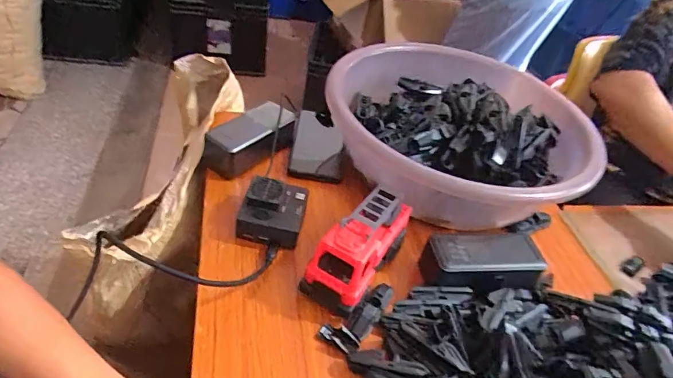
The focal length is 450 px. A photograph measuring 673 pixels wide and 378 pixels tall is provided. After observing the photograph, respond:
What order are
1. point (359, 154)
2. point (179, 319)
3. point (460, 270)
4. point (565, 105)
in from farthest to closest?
point (179, 319), point (565, 105), point (359, 154), point (460, 270)

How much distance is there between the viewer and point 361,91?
2.355 feet

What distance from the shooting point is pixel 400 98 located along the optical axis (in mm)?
725

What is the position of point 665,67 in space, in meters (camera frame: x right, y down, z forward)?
(0.550, -0.204, 0.745)

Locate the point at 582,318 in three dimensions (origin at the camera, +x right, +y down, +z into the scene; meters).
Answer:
(0.252, 0.132, 0.456)

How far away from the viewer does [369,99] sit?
2.327 feet

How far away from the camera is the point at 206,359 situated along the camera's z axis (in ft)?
1.32

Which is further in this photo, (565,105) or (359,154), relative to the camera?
(565,105)

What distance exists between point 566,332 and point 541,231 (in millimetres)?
189

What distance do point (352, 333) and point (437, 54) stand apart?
0.51 meters

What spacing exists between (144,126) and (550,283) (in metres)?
1.59

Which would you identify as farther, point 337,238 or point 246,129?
point 246,129

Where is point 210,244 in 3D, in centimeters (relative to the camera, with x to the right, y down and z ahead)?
(-14.5, 6.4, 51.0)

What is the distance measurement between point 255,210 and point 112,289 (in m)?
0.18

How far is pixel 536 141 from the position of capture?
0.61 m

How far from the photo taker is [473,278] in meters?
0.48

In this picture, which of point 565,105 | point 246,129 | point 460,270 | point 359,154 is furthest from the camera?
point 565,105

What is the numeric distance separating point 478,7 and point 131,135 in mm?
1304

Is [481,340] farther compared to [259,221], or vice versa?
[259,221]

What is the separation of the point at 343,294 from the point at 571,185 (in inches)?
11.29

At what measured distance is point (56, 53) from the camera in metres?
2.19

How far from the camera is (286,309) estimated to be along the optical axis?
455 millimetres

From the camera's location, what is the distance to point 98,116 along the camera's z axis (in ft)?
5.83
